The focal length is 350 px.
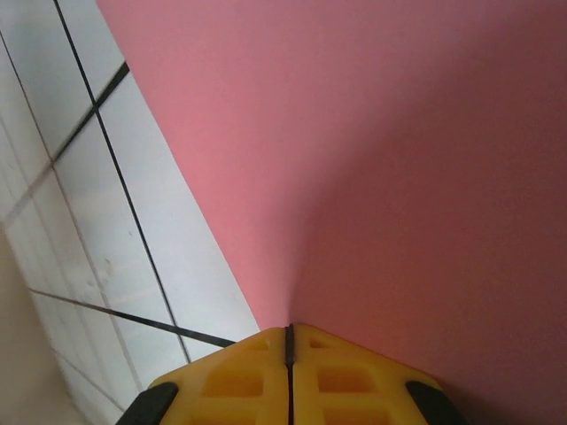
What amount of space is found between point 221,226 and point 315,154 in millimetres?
43

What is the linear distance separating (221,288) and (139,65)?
0.246 ft

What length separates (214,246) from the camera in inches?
4.34

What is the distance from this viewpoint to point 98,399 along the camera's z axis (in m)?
0.38

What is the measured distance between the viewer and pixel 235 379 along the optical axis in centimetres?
7.1

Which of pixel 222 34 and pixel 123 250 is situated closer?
pixel 222 34

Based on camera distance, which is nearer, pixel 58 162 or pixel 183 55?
pixel 183 55

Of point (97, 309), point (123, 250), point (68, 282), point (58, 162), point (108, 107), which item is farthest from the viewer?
point (68, 282)

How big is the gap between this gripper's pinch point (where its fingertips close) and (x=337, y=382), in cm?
2.3

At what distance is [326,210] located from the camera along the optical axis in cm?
7.4

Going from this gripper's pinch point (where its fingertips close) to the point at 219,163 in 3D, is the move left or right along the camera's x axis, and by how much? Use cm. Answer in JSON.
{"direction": "left", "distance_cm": 1.9}

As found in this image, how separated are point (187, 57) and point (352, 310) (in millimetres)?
75

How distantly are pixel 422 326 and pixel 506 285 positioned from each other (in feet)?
0.06

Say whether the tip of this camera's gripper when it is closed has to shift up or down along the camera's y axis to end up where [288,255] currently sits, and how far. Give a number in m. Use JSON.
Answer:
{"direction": "up", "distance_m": 0.025}

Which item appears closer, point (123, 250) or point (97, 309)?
point (123, 250)

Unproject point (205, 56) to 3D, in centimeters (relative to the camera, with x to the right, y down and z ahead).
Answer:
(-1.9, -3.9, 8.5)

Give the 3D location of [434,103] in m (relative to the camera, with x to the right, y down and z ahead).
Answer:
(0.023, -0.017, 0.052)

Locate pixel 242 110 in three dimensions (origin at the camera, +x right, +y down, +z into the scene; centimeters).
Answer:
(-1.0, -2.5, 8.2)

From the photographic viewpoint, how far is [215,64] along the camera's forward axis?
0.274 ft

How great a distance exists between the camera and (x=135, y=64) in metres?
0.11

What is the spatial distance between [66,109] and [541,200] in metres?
0.19

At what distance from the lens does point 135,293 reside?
179mm

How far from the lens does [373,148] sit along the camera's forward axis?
62mm

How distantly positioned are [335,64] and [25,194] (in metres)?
0.34

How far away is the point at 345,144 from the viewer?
0.07 meters

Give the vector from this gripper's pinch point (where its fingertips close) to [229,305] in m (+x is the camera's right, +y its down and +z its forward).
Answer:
(-0.020, -0.005, 0.022)

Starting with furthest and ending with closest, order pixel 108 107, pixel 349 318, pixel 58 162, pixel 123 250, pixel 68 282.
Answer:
1. pixel 68 282
2. pixel 58 162
3. pixel 123 250
4. pixel 108 107
5. pixel 349 318
